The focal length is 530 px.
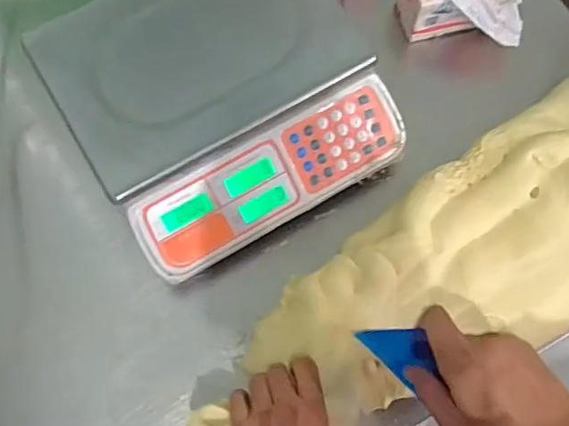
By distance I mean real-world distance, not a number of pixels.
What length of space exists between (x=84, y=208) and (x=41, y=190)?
0.059 metres

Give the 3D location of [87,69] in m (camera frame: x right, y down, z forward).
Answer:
(-0.208, -0.147, 0.576)

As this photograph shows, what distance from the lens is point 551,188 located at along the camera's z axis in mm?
587

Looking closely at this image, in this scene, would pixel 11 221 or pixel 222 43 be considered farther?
pixel 11 221

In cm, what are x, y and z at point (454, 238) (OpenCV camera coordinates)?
(18.2, 3.0, 57.6)

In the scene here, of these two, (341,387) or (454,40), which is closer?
(341,387)

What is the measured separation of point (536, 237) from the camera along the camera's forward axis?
0.574m

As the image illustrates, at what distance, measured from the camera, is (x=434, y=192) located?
0.603 metres

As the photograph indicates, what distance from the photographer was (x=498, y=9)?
701 mm

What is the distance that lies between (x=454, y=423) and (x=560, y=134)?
1.242 ft

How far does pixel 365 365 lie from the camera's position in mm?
567

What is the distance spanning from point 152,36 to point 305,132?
0.626 ft

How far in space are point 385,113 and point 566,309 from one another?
0.953 feet

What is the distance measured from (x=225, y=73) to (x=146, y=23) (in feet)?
0.321

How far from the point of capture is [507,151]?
0.629 m

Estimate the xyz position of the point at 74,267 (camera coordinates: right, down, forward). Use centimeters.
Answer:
(-28.8, 7.6, 71.2)

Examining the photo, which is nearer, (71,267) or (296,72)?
(296,72)

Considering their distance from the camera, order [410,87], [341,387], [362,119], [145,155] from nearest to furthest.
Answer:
[341,387], [145,155], [362,119], [410,87]

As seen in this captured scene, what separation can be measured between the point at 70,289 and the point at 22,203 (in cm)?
12.7

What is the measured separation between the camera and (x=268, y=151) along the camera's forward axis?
23.26 inches

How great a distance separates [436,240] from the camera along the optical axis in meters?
0.574

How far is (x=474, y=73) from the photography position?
0.757 m

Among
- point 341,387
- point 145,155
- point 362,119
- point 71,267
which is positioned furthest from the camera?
point 71,267
